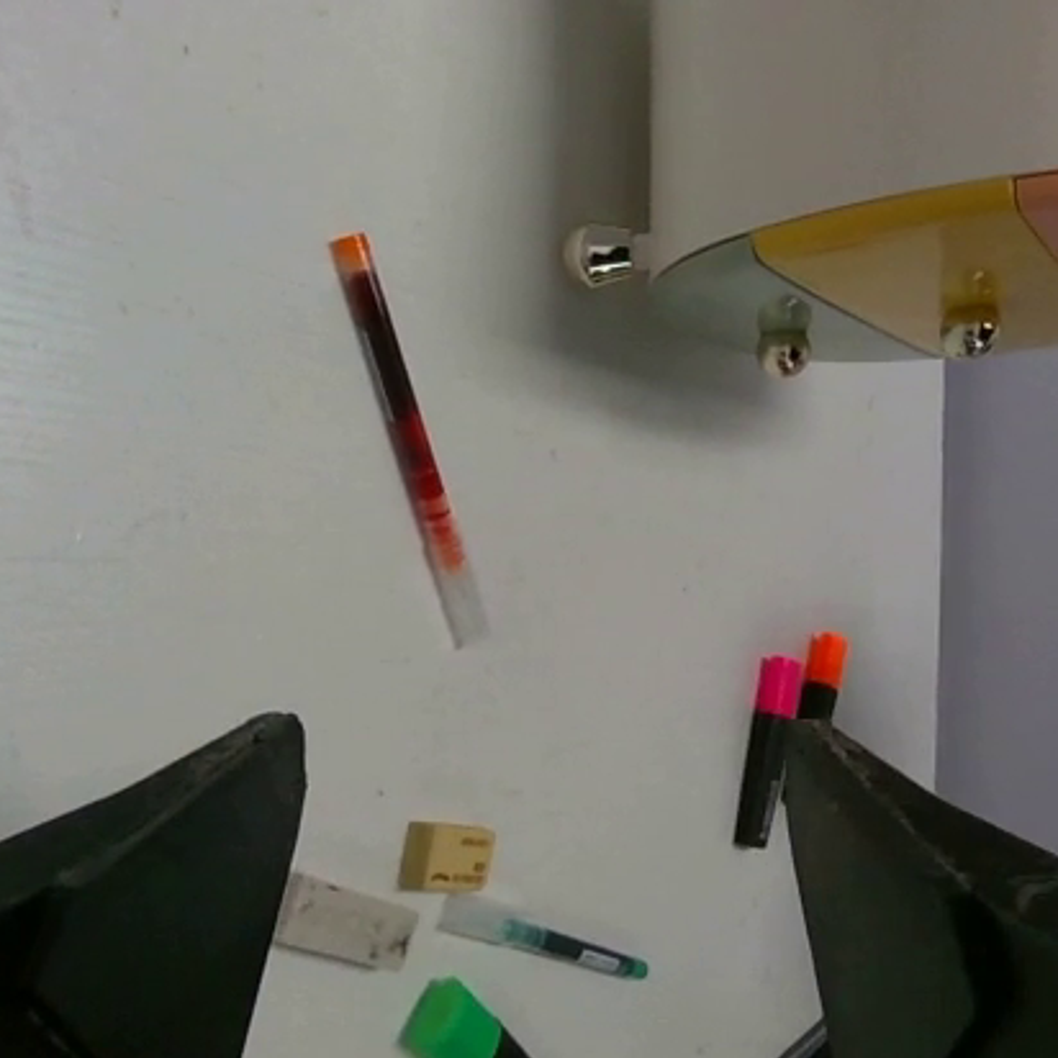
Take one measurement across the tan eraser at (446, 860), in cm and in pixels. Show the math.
Physical span ≈ 2.3 cm
Edges: (444, 892), (449, 825)
Span in the image = √((449 - 444)² + (892 - 825)²) = 67 px
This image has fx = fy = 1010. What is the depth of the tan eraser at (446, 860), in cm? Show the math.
Depth = focal length × physical span / span in the image = 1010 × 2.3 / 67 = 34.7 cm
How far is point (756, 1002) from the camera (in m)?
0.58
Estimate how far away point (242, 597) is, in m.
0.29
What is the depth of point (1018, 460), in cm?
82.5
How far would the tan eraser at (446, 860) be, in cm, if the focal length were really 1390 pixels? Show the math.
Depth = focal length × physical span / span in the image = 1390 × 2.3 / 67 = 47.7 cm
